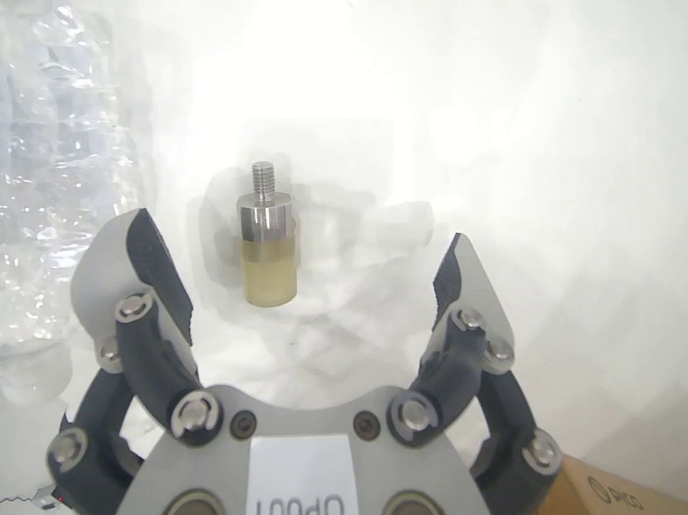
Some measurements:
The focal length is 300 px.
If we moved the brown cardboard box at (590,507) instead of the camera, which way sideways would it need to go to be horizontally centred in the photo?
Left
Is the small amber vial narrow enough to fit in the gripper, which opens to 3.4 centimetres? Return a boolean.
True
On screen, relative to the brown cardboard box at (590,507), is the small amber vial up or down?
Up
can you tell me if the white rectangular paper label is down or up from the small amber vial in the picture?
Down
